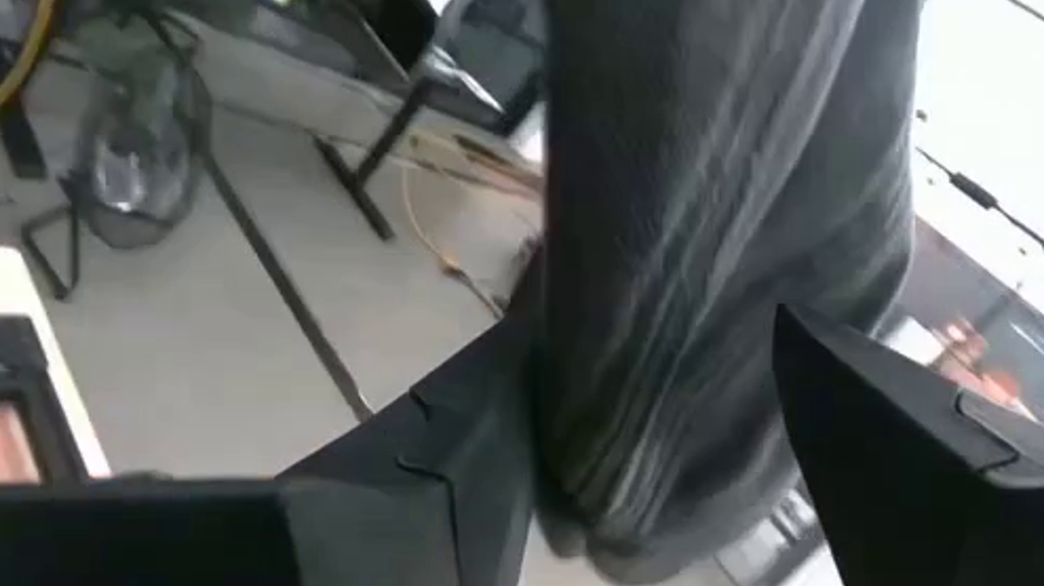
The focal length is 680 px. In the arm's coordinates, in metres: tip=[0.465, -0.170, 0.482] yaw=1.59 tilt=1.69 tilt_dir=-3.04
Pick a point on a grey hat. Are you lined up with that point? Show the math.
Grey hat: at (732, 148)
Spot straight below the gripper: (673, 326)
Error right in the image ≈ -0.012 m (measured parallel to the ground, though from here the point appears right of the landing spot)
Error up in the image ≈ -0.013 m (measured parallel to the ground, though from here the point appears above the landing spot)
Image right, in the arm's axes = (cos(yaw), sin(yaw)) = (cos(1.59), sin(1.59)) = (-0.019, 1.000)
Image up, in the arm's axes = (-sin(yaw), cos(yaw)) = (-1.000, -0.019)
Move = error right * image right + error up * image up = -0.012 * (-0.019, 1.000) + (-0.013) * (-1.000, -0.019) = (0.013, -0.012) m
Goal = tip + move = (0.465, -0.170) + (0.013, -0.012) = (0.478, -0.182) m
Distance to move = sqrt(0.013^2 + (-0.012)^2) = 0.018 m
Lined up (within 0.02 m)? 0.018 < 0.02, so yes
